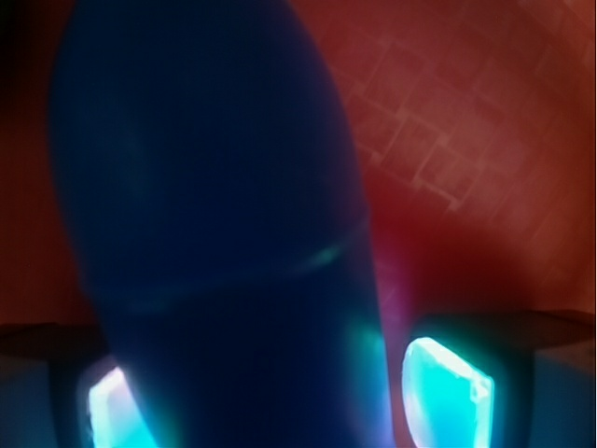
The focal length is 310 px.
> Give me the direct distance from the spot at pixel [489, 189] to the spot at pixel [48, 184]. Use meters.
Roughly 0.093 m
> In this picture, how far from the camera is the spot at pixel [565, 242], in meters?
Roughly 0.065 m
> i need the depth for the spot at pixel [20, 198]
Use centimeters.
Roughly 6.2 cm
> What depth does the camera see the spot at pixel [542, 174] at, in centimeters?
Roughly 6.1 cm
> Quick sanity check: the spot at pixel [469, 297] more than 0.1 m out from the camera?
No
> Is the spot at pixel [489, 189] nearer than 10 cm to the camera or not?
Yes
